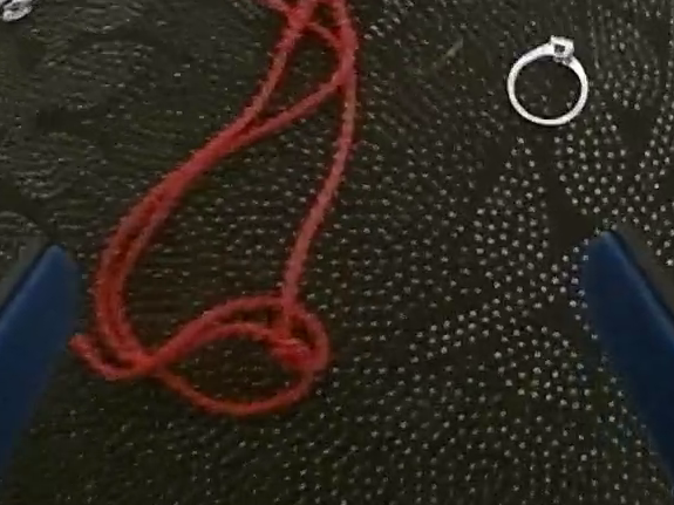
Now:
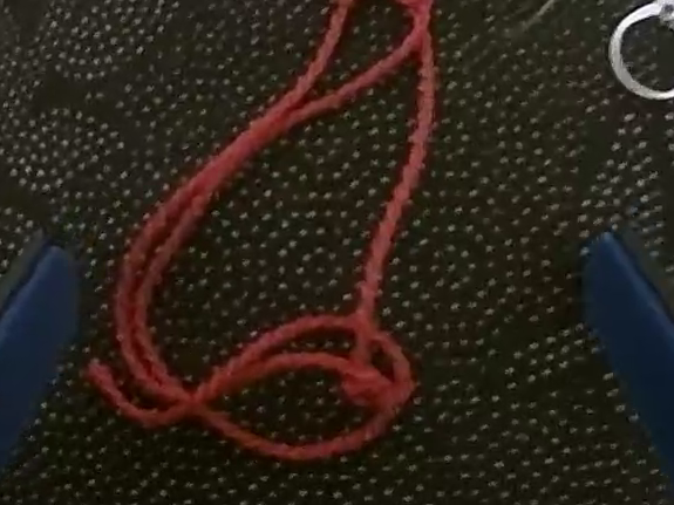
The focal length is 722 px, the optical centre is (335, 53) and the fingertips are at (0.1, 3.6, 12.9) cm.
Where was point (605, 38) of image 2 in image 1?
[503, 74]
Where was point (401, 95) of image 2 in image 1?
[328, 122]
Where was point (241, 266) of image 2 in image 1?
[197, 258]
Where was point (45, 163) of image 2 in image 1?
[43, 176]
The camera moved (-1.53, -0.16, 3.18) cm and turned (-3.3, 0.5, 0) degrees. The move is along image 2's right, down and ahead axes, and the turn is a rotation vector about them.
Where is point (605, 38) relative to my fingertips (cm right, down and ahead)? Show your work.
Match in image 1: (503, 74)
Lens distortion: too large to triangulate
Depth by eye: about 13.8 cm
Right of the camera: about 5.4 cm
Down from the camera: about -0.3 cm
Offset = (right, down, depth) - fingertips = (5.4, -0.3, 13.8) - (0.1, 3.6, 12.9) = (5.3, -3.9, 0.9) cm
Would the fingertips close on that exact spot? no
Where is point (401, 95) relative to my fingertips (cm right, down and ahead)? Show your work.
Match in image 1: (328, 122)
Lens distortion: small
Without the rotation = (328, 122) rotated by (3.3, -0.5, 0) degrees = (322, 80)
Shift in x = 322 - 401 = -79 px
Pixels from centre = 322 - 335 = -13 px
Depth = (focal length * move right - pixels from centre * move ahead) / shift = (722 * (-1.53) - (-13) * 3.18) / (-79) = (-1104.66 - (-41.34)) / (-79) = -1063.32 / (-79) = 13.5 cm
Right of the camera = (x - centre x) * depth / focal length = (401 - 335) * 13.5 / 722 = 1.2 cm
Down from the camera = (y - centre y) * depth / focal length = (95 - 53) * 13.5 / 722 = 0.8 cm
Offset = (right, down, depth) - fingertips = (1.2, 0.8, 13.5) - (0.1, 3.6, 12.9) = (1.1, -2.8, 0.6) cm
Would the fingertips close on that exact spot? no
